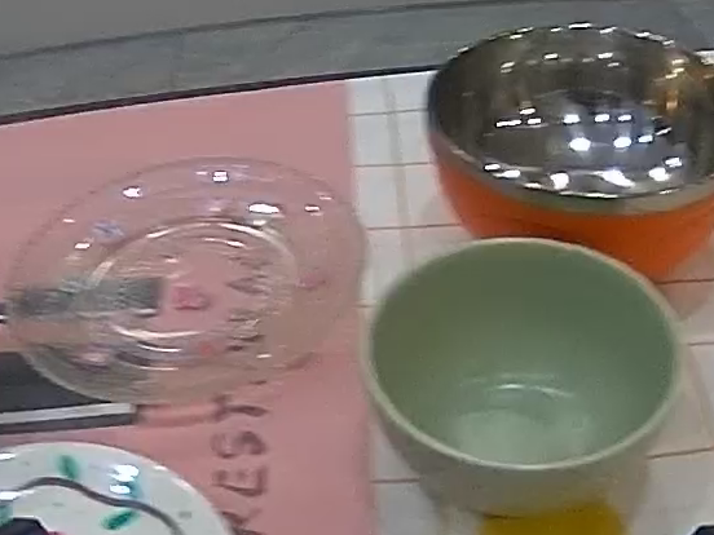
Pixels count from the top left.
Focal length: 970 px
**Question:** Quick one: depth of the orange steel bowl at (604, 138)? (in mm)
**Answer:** 388 millimeters

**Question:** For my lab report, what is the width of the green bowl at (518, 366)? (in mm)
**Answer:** 96 millimeters

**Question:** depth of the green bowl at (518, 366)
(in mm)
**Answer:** 334 millimeters

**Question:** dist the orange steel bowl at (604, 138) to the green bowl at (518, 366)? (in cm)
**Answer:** 11.4 centimeters

